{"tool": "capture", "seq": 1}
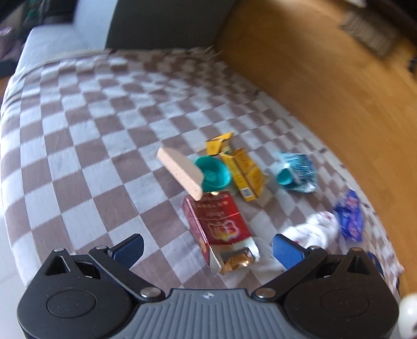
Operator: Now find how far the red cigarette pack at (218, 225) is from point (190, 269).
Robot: 0.051 m
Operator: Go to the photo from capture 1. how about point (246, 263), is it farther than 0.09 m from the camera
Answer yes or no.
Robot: yes
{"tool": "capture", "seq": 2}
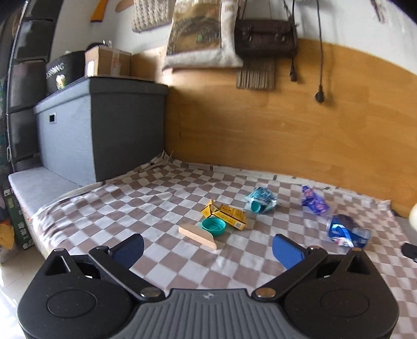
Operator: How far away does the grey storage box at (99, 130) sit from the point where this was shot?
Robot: 0.499 m
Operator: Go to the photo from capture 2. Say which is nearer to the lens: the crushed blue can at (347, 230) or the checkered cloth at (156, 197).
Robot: the crushed blue can
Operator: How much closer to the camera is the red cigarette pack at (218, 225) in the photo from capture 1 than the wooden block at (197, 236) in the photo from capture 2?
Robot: 0.176 m
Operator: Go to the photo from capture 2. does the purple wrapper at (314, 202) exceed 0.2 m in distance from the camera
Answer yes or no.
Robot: yes
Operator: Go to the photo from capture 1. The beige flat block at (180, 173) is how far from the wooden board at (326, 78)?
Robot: 0.439 m
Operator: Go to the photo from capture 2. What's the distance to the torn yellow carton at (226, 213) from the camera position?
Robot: 0.408 m
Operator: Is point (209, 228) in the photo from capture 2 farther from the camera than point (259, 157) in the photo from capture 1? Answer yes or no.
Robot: yes
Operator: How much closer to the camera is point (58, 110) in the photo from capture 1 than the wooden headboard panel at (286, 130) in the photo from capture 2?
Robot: 0.386 m
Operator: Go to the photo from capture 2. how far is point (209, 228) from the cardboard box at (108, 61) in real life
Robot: 0.825 m
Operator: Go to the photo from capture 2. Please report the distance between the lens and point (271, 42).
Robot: 0.436 m
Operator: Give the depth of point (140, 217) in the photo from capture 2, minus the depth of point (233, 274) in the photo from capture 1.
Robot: 0.238 m
